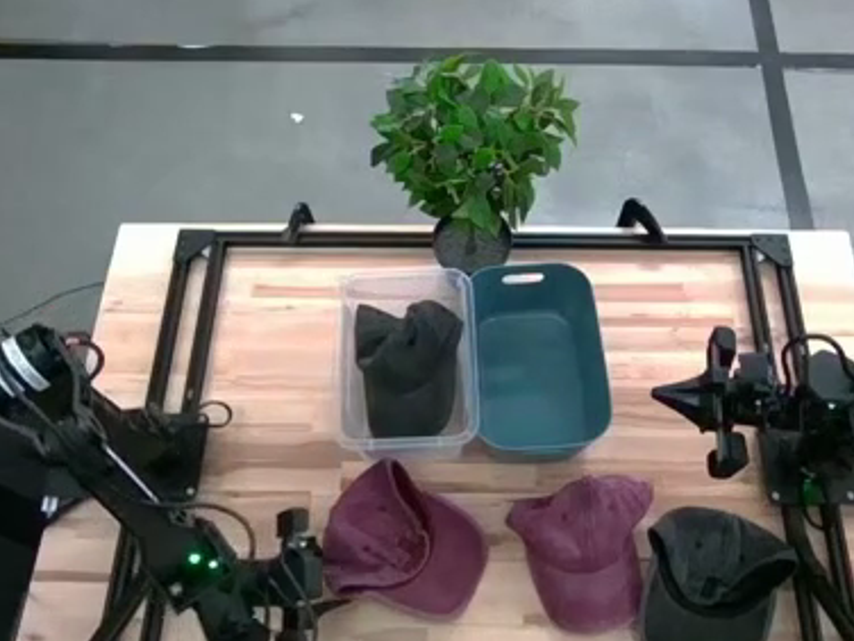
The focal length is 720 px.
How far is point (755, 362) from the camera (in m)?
0.827
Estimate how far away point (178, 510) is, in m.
0.781
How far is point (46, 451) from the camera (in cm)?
66.0
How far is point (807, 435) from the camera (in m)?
0.922
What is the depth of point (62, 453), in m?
0.663
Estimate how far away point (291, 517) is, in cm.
90.0
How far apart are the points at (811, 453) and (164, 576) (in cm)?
78.2
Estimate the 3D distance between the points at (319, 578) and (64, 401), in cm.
33.6
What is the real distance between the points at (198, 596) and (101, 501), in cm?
15.5
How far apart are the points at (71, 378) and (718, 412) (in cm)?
71.2
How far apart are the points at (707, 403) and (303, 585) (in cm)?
51.7
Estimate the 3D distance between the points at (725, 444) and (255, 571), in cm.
56.4
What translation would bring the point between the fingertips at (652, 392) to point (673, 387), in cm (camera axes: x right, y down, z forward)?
2.3, -0.6, -0.7
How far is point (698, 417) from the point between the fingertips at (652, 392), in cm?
6.4
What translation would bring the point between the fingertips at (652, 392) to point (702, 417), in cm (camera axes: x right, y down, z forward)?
5.8, 3.0, -1.2
